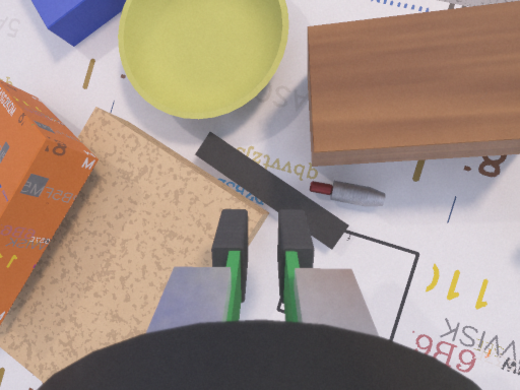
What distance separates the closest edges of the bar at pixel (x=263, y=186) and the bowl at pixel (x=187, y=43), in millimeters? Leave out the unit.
9
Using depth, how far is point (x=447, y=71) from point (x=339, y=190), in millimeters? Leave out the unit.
64
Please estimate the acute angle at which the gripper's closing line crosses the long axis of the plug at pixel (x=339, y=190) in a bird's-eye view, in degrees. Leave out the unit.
11
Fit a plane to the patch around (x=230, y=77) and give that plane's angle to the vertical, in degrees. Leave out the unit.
88
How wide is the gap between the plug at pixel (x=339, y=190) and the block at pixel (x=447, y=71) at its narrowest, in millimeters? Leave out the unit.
8
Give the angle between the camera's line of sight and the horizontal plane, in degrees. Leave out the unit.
82
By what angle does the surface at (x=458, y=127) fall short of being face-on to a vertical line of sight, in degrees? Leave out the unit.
0
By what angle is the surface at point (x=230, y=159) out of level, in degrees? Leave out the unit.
0
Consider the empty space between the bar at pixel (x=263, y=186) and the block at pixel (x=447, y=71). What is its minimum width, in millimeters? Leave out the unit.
14
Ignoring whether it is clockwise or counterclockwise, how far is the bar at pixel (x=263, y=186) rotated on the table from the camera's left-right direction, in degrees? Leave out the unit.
35
